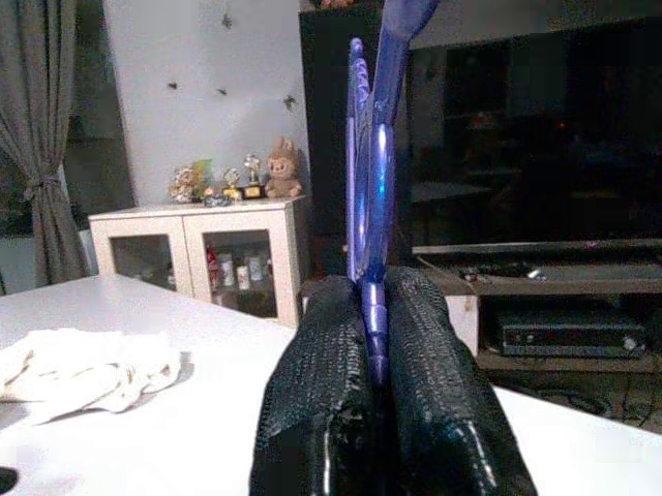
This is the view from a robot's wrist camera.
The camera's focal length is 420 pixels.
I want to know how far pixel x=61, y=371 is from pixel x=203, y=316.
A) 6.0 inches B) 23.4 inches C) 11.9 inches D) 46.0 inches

C)

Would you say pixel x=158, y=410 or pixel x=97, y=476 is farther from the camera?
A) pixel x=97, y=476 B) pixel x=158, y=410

B)

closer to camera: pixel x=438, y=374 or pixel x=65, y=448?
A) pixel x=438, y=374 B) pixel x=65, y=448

A)

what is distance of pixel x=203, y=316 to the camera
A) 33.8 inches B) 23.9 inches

A)

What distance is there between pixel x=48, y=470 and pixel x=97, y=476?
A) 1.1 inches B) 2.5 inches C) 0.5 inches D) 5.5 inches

B)

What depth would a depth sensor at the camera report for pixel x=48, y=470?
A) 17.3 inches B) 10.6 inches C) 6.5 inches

A)

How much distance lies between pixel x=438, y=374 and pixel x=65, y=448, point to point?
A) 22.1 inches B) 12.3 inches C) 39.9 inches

A)

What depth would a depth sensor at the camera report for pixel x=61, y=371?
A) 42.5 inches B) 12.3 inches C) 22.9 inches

C)

